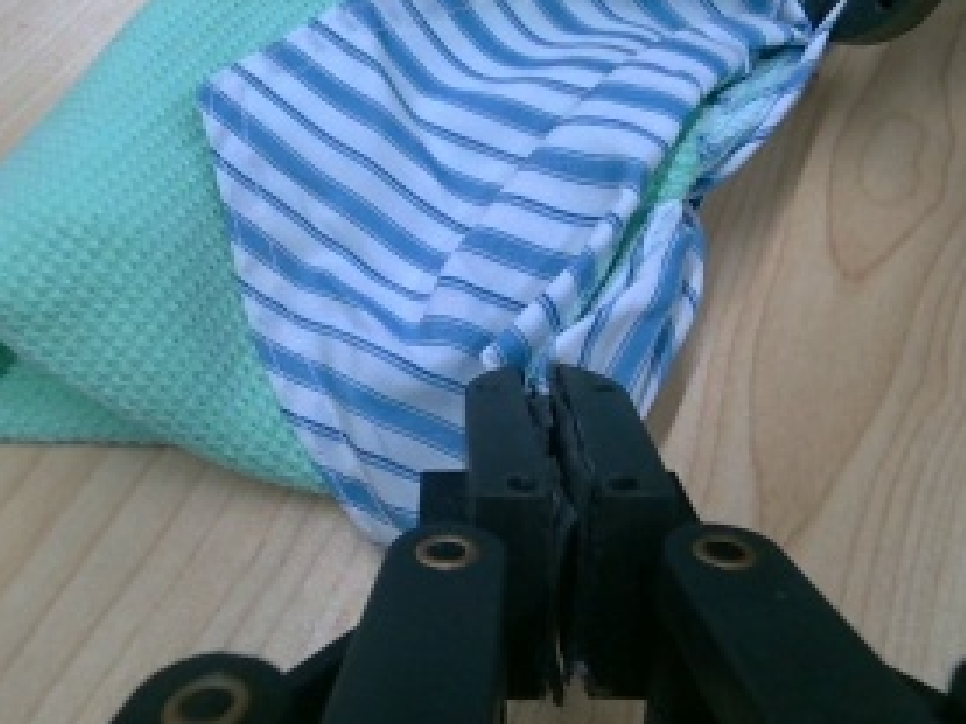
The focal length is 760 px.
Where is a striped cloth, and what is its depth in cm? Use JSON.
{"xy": [460, 134], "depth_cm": 15.0}
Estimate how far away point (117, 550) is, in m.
0.128
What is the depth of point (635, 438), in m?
0.084
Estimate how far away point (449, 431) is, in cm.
11.4
